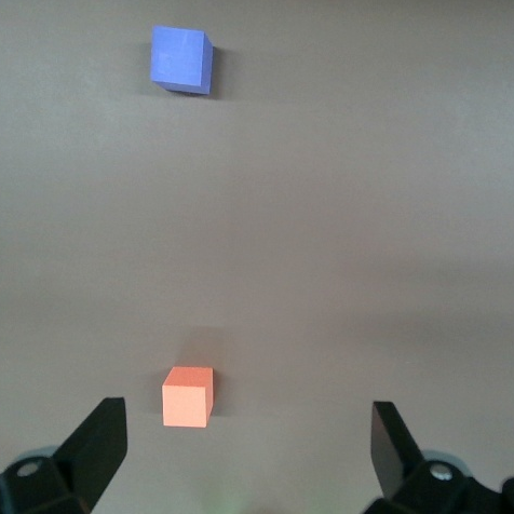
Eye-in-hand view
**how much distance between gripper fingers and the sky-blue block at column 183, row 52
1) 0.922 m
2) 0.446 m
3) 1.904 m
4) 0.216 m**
2) 0.446 m

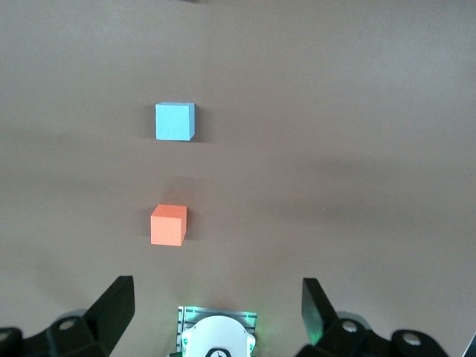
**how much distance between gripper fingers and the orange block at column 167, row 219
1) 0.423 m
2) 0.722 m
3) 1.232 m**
1) 0.423 m

